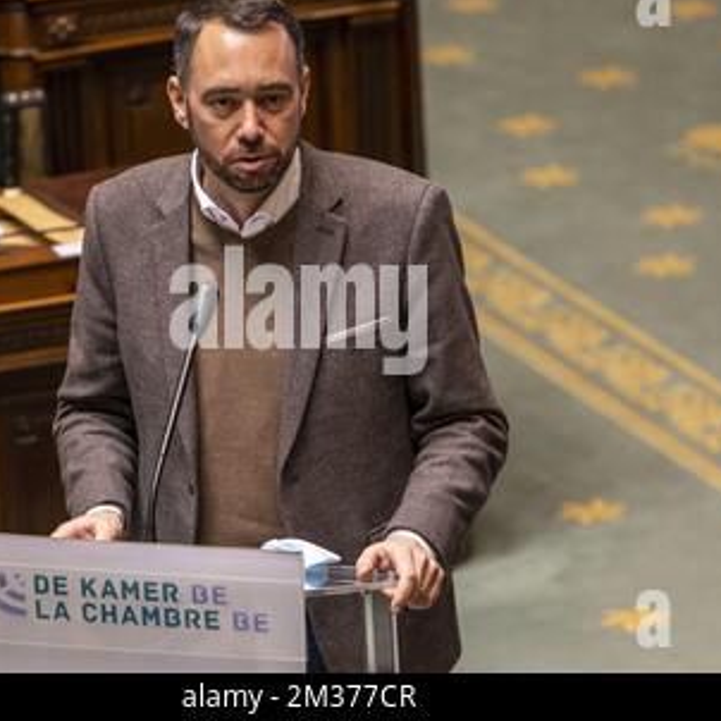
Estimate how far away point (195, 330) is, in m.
8.352
